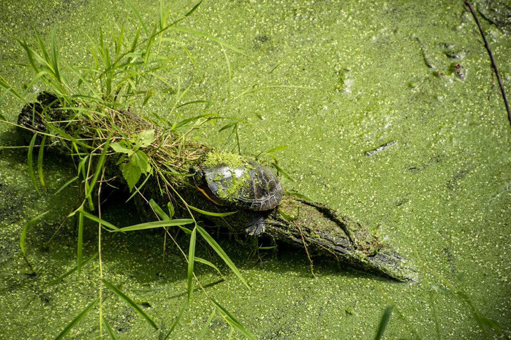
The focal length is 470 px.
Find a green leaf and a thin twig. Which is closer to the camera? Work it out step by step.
Green leaf: at (157, 224), depth ≈ 62.0 cm
Thin twig: at (305, 248), depth ≈ 77.4 cm
Compare the depths: 62.0 < 77.4
Closer to the camera: green leaf
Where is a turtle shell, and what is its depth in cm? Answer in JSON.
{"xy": [238, 183], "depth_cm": 73.9}
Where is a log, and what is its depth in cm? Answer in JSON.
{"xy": [278, 221], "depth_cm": 77.9}
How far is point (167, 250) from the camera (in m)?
0.788
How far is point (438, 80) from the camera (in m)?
0.959
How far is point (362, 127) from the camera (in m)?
0.908
